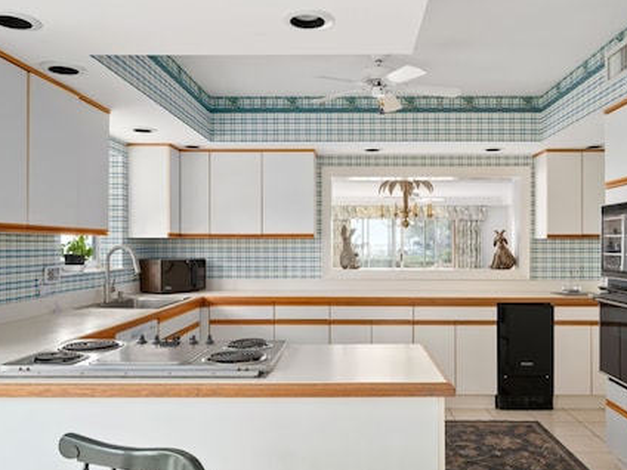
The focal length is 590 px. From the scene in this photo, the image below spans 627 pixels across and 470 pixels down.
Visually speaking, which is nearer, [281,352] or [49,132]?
[281,352]

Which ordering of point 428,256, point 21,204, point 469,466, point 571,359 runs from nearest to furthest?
point 21,204 → point 469,466 → point 571,359 → point 428,256

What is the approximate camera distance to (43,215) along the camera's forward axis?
2.86 metres

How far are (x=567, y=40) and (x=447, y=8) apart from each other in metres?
0.93

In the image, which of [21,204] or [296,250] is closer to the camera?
[21,204]

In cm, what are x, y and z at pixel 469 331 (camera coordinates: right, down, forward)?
(127, 79, 469)

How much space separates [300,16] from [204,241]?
3437mm

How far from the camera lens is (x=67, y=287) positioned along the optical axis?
3756mm

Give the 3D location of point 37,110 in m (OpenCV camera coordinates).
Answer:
(-1.28, -0.58, 2.81)

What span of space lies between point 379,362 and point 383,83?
1.99 m

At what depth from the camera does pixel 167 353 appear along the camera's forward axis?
208cm

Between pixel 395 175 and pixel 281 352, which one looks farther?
pixel 395 175

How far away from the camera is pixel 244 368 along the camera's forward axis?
6.18 feet

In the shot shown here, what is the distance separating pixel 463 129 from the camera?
471 cm

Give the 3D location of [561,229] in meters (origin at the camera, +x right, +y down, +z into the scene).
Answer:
(2.08, -0.04, 4.86)

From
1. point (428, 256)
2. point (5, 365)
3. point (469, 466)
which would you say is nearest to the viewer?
point (5, 365)

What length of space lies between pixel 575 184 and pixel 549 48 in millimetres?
1649

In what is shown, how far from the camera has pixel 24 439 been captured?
184 centimetres

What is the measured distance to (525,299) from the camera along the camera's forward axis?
461 centimetres

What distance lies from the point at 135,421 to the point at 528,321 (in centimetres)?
358

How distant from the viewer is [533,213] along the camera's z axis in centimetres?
525

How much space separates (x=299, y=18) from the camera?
222cm

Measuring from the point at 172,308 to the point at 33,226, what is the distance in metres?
1.31
